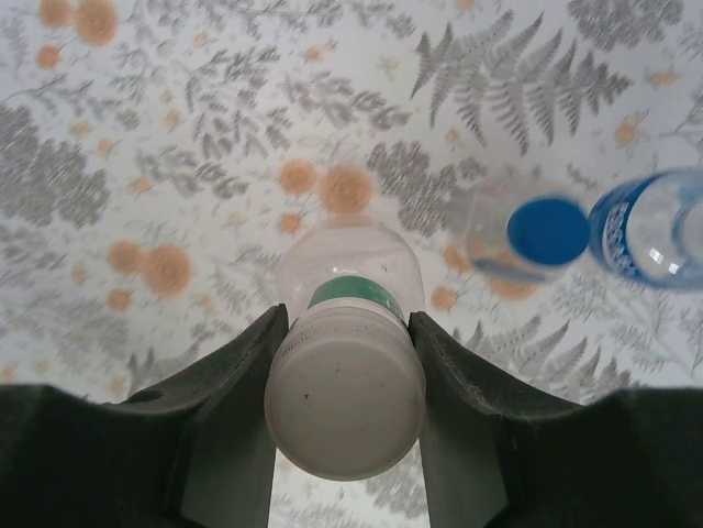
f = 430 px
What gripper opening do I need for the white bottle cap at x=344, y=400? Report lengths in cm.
Around 3.9 cm
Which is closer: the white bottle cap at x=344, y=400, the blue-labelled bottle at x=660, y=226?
The white bottle cap
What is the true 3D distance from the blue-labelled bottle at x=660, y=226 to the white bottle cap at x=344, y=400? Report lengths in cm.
Around 18.4 cm
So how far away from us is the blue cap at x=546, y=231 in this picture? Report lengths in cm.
Around 18.0 cm
